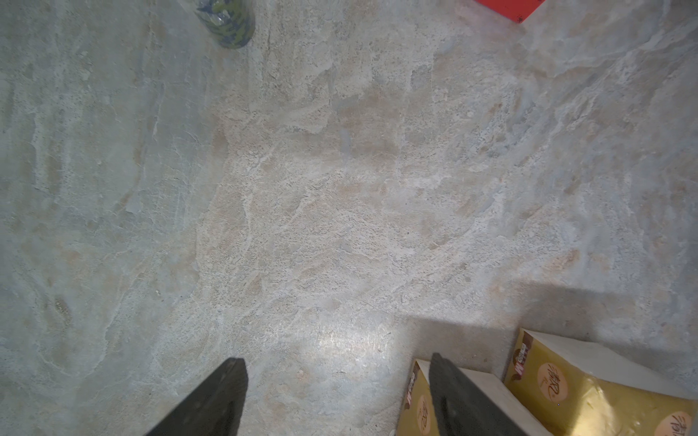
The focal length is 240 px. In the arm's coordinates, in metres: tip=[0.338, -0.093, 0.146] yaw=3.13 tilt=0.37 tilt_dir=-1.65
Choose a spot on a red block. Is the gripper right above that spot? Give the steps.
Red block: at (517, 14)
Spot straight below the gripper: (337, 270)
Offset right in the image ≈ 0.146 m
Offset up in the image ≈ 0.200 m
Image right, in the arm's axes = (cos(yaw), sin(yaw)) = (cos(3.13), sin(3.13)) = (-1.000, 0.012)
Image up, in the arm's axes = (-sin(yaw), cos(yaw)) = (-0.012, -1.000)
Move = offset right * image right + offset up * image up = 0.146 * (-1.000, 0.012) + 0.200 * (-0.012, -1.000) = (-0.148, -0.198) m
Target = tip + move = (0.338, -0.093) + (-0.148, -0.198) = (0.190, -0.291) m
Length of the move = sqrt((-0.148)^2 + (-0.198)^2) = 0.247 m
Lined up (within 0.02 m)? 0.247 >= 0.02, so no
